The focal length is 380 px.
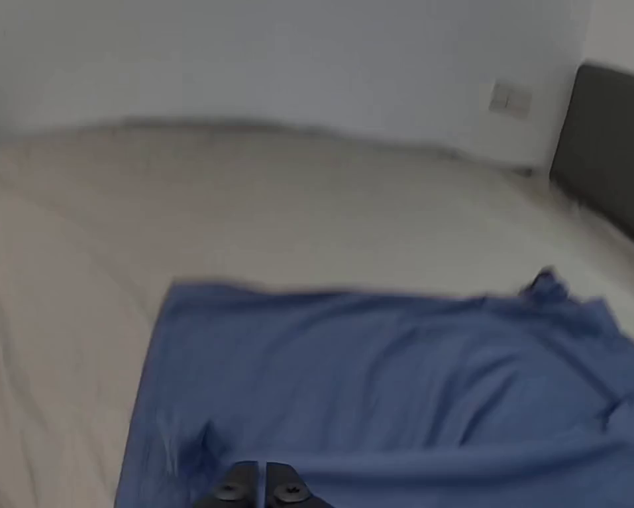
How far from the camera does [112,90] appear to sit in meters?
1.037

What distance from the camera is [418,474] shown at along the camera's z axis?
0.262m

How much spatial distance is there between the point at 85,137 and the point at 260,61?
58.0 centimetres

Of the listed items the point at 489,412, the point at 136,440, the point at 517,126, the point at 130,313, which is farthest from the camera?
the point at 517,126

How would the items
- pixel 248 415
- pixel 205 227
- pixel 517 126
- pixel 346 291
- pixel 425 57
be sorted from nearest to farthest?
pixel 248 415 < pixel 346 291 < pixel 205 227 < pixel 425 57 < pixel 517 126

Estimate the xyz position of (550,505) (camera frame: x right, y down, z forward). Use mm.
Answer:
(215, 208, 242)

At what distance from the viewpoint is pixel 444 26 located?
1.070 metres

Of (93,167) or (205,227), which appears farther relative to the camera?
(93,167)

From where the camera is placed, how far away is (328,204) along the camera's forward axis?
2.268ft

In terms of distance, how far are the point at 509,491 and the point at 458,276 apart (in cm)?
33.4

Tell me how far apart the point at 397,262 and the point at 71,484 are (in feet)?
1.585

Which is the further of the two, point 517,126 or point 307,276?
point 517,126

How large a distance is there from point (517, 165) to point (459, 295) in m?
1.112

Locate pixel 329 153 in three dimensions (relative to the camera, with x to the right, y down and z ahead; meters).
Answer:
(0.038, -0.273, 1.010)

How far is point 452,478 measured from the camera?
0.262 metres

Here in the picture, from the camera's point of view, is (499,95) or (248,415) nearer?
(248,415)

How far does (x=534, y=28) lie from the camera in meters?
1.074

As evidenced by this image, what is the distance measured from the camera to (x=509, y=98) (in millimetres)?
1209

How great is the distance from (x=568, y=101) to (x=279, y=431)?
1.560 metres

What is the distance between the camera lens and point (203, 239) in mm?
520

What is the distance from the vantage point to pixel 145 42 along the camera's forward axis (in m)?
0.983

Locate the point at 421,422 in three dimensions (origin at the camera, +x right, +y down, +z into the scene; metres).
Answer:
(0.097, 0.147, 0.307)

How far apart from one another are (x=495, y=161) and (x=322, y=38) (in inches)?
30.24
